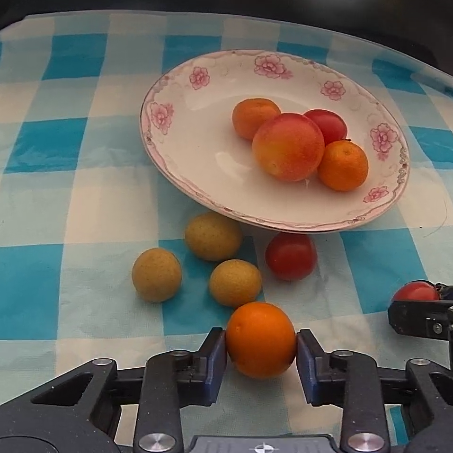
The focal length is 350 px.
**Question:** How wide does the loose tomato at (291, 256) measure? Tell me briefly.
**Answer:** Probably around 29 mm.

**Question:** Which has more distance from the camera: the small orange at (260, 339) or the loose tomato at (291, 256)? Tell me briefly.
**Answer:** The loose tomato is further.

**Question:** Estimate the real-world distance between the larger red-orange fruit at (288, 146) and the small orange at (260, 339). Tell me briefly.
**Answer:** 117 mm

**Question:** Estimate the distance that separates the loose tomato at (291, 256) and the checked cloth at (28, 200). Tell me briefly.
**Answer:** I'd say 167 mm.

